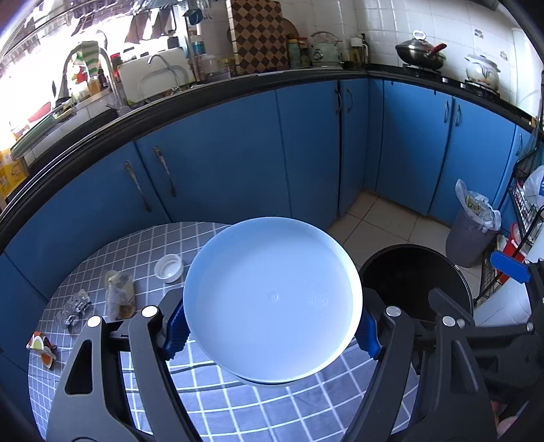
**distance camera the point at (330, 306)
Measure in m.**
0.071 metres

**What depth would a depth sensor at the camera report for the point at (276, 116)? Measure in m.**
0.521 metres

**Which of these two is further from the camera: the point at (310, 228), the point at (233, 60)?**
the point at (233, 60)

**Which is nearer in depth, the point at (275, 295) or the point at (357, 59)?**
the point at (275, 295)

**i need the depth for the point at (254, 114)
Measure in m.**
0.471 metres

**What's the as-the-crow-flies distance from the point at (310, 228) to the point at (233, 60)? Measure in m.**
0.998 metres

